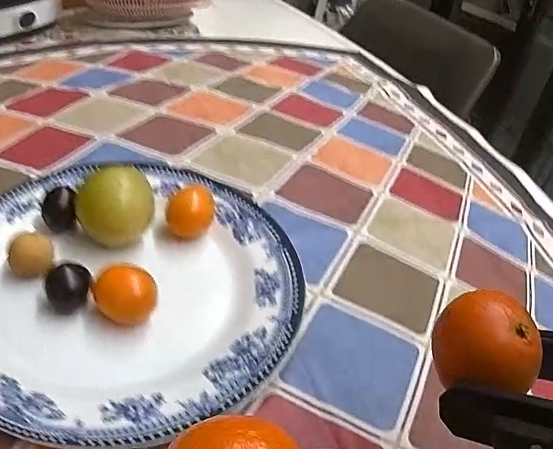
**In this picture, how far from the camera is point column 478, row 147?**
56.0 cm

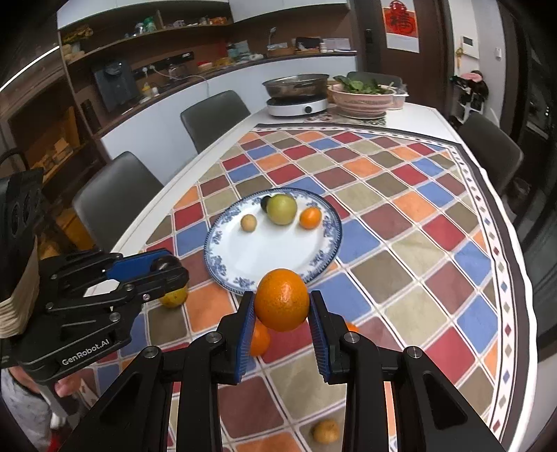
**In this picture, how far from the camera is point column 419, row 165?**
40.8 cm

